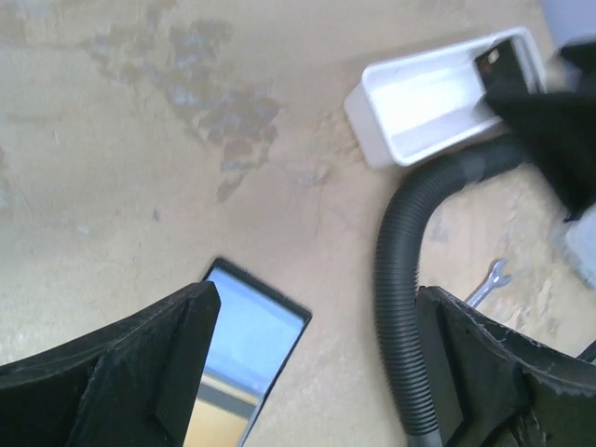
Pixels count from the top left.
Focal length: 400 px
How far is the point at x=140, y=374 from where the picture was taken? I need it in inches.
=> 3.7 in.
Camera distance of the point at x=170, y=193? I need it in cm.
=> 35.4 cm.
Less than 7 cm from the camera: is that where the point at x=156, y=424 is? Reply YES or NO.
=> NO.
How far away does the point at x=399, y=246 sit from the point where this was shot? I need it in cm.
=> 39.1 cm.
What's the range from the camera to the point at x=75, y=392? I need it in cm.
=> 7.2 cm.
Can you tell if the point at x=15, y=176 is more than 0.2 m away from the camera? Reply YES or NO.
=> YES.
